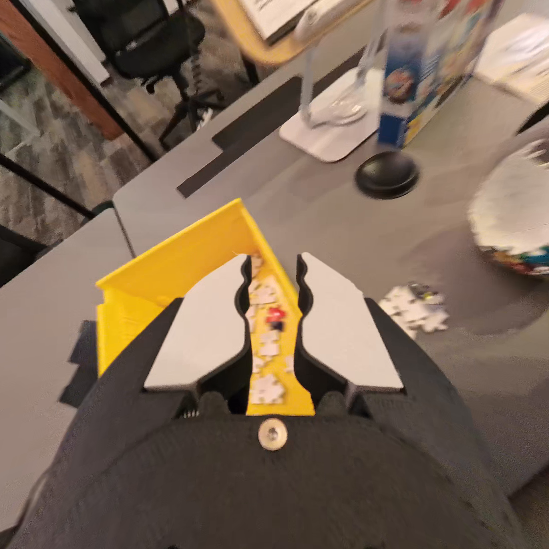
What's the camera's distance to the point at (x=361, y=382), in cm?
6.3 centimetres.
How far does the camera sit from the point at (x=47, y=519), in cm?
It's roughly 4.1 centimetres from the lens.
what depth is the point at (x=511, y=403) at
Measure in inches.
Somewhere near 8.5 inches.
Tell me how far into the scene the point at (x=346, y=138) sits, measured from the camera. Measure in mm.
I'd say 410 millimetres.
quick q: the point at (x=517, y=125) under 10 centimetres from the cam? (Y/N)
N
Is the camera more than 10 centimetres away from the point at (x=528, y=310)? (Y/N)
Y
